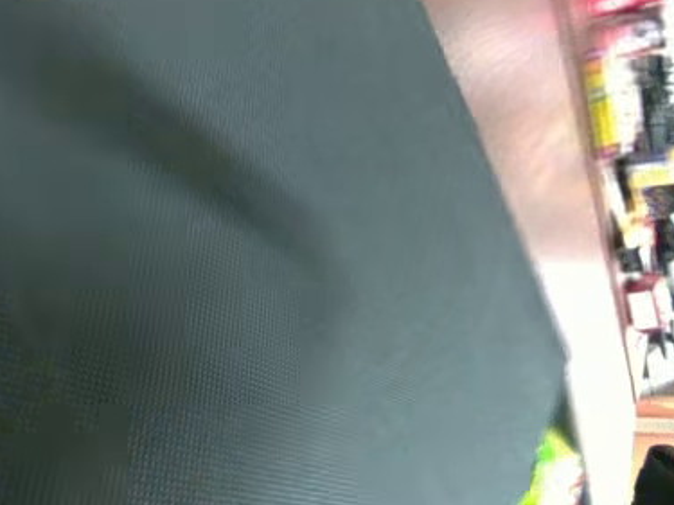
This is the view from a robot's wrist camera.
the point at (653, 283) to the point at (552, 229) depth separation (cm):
32.1
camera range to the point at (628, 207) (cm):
89.5
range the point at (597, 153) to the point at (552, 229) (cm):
30.8
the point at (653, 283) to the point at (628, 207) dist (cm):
12.3
